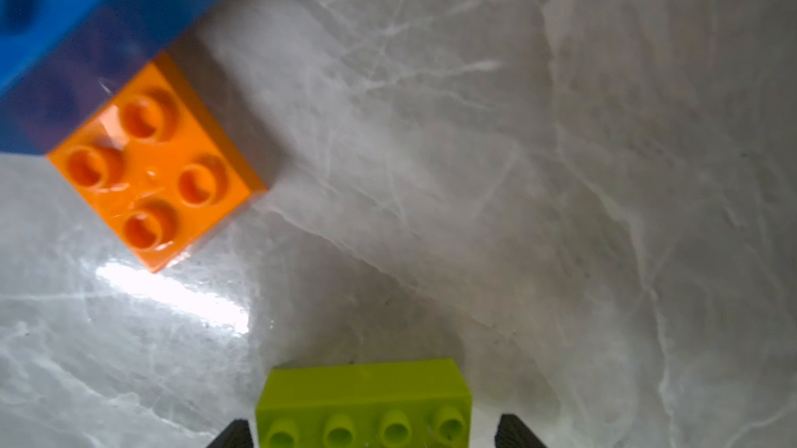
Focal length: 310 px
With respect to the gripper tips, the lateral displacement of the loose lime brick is 0.1 centimeters to the left.
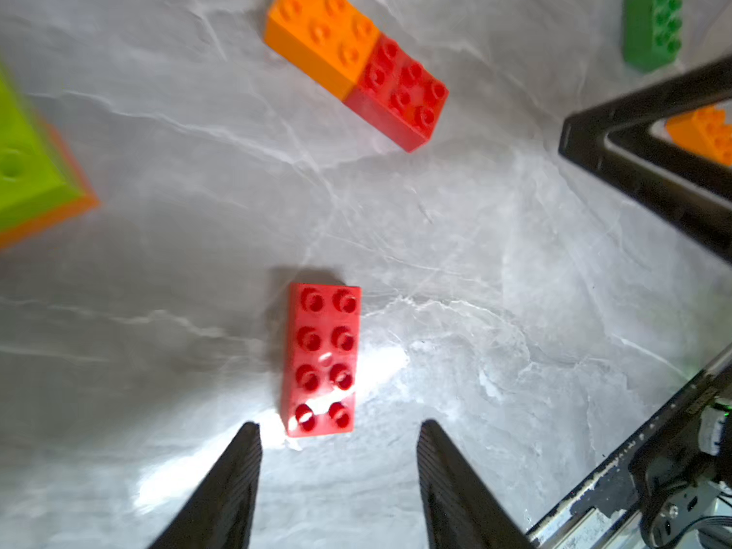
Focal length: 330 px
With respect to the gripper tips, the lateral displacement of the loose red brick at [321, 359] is 0.8 centimeters to the left.
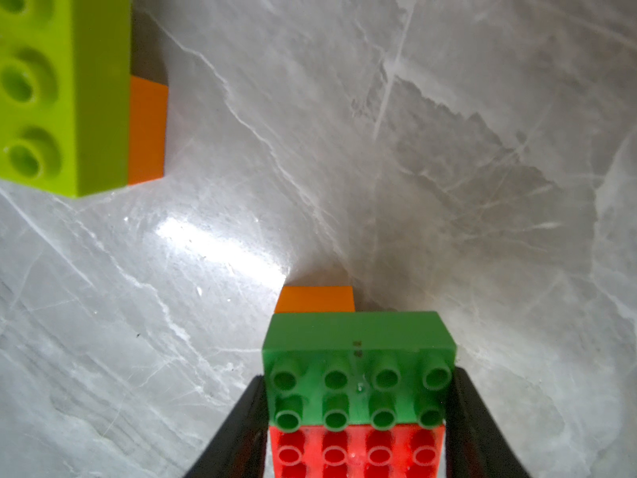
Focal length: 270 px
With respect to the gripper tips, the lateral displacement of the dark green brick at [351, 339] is 0.5 centimeters to the right.
